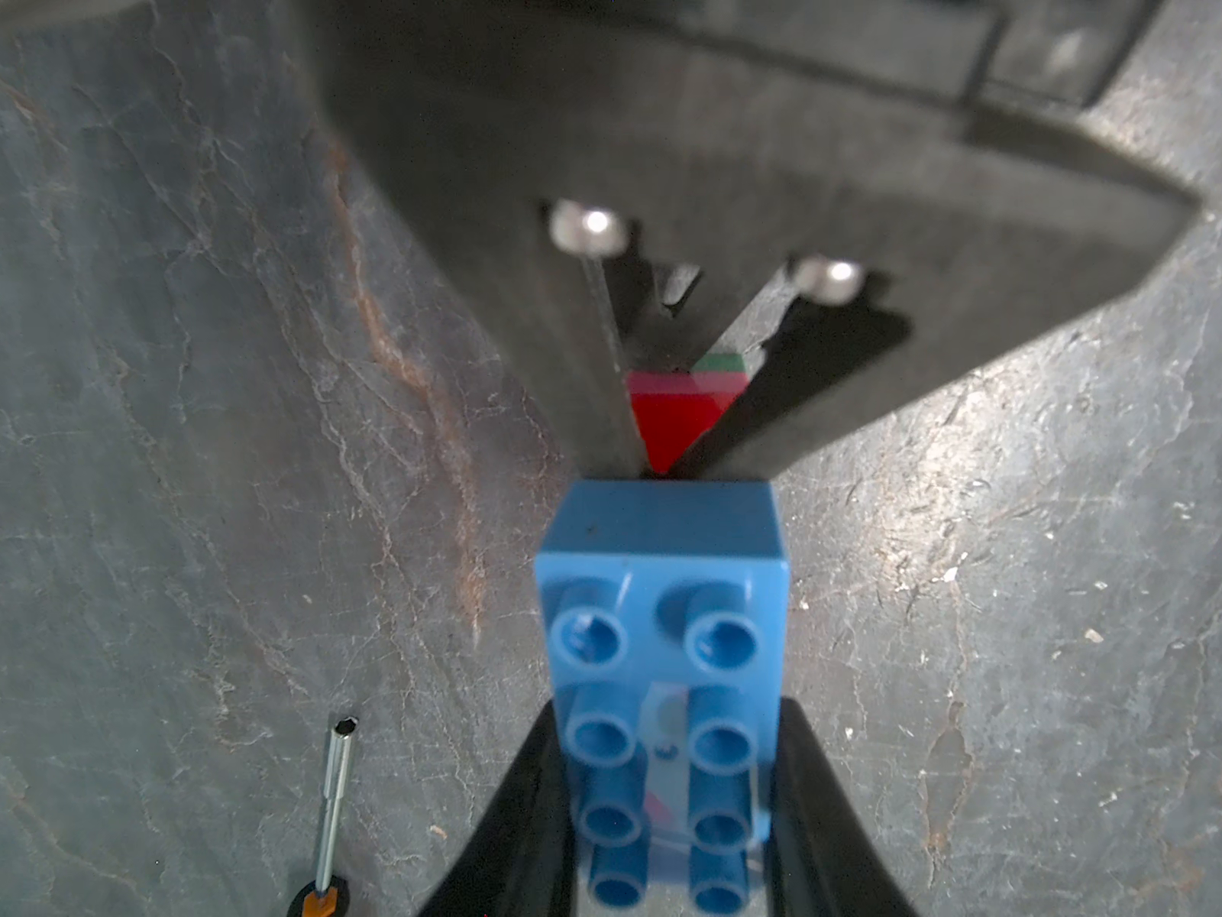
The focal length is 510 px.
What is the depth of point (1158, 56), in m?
0.12
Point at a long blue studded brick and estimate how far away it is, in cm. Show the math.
Pixel: (661, 562)
Edge pixels: (556, 697), (779, 697)
Apparent size = 779 − 556 = 223 px
Real size ≈ 3.0 cm
Depth = focal length × real size ÷ apparent size = 510 × 3.0 ÷ 223 = 6.9 cm
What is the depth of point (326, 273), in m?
0.15
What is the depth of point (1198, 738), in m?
0.18
